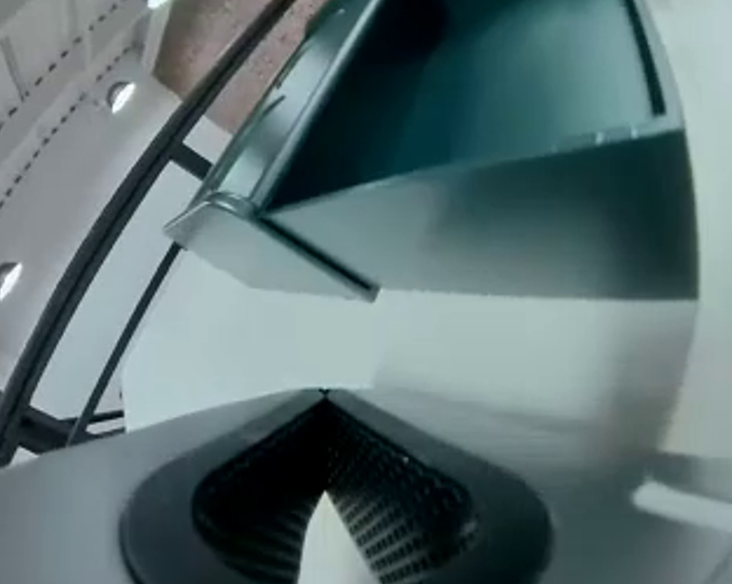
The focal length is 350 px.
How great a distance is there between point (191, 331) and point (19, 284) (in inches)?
215.41

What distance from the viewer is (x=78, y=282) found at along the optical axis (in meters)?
0.727

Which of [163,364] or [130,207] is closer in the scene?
[163,364]

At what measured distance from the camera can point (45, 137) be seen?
136.67 inches

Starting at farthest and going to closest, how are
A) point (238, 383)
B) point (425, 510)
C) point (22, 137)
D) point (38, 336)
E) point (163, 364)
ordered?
1. point (22, 137)
2. point (38, 336)
3. point (163, 364)
4. point (238, 383)
5. point (425, 510)

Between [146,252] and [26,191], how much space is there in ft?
6.762

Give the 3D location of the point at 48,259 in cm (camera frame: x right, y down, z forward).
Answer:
(-437.9, -28.1, 375.3)

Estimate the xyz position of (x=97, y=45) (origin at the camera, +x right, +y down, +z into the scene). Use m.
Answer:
(-3.242, -2.937, 2.878)

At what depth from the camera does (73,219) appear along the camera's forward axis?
3.939m

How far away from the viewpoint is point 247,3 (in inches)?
132.43

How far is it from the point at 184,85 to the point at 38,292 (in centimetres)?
399.5

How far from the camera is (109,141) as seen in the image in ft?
13.480

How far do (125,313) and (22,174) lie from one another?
2577 mm

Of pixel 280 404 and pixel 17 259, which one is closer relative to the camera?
pixel 280 404

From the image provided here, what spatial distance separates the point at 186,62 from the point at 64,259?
356.4 cm

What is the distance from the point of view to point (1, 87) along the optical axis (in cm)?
197.7

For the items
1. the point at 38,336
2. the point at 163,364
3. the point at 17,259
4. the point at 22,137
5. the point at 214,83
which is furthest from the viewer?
the point at 17,259

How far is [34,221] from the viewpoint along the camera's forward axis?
11.750ft

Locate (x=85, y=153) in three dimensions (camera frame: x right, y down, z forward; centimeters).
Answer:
(-409.1, -191.6, 392.3)

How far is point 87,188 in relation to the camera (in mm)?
4020

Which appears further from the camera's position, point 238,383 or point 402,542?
point 238,383

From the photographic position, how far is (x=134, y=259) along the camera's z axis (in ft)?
13.545

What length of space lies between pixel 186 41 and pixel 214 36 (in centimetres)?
53.5
